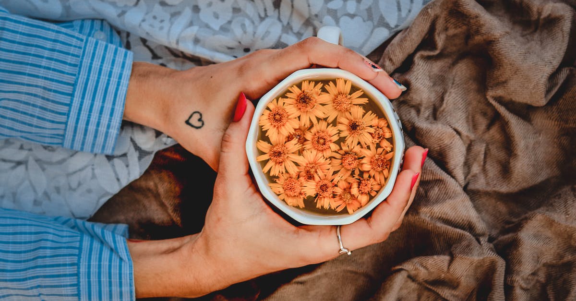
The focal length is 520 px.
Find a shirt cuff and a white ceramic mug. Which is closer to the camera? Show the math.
Shirt cuff: pixel (98, 97), depth ≈ 39.4 cm
White ceramic mug: pixel (317, 77), depth ≈ 31.4 cm
Depths: 31.4 < 39.4
Closer: white ceramic mug
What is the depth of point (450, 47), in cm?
38.2
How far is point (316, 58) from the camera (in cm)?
32.5
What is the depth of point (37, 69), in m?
0.384
